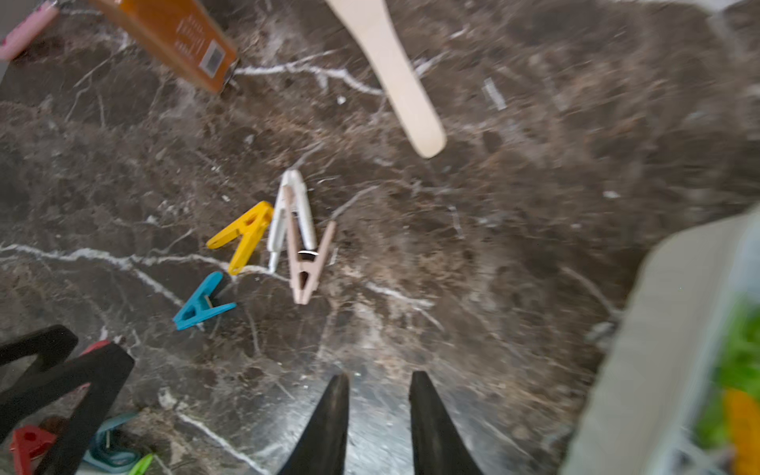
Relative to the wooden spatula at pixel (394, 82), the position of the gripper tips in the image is lower.
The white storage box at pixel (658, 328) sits 5.7 inches from the gripper's fingertips.
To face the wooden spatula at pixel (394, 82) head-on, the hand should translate 0.4 inches to the right and 3.8 inches up.
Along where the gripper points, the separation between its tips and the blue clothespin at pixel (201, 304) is 3.7 inches.
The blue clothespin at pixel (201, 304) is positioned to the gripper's left.
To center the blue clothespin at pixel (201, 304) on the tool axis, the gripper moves 5.3 inches to the left and 1.8 inches down.
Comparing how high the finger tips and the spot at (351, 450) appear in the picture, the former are higher.
